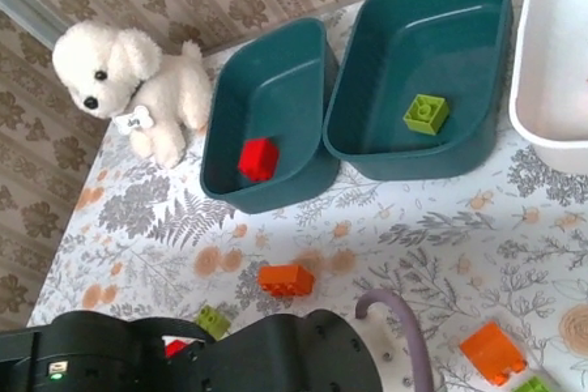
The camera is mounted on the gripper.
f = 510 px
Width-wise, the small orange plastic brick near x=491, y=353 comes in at 0.031 metres.
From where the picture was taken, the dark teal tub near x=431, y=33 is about 0.582 metres away.
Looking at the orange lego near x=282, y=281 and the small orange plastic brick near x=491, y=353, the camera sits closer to the small orange plastic brick.
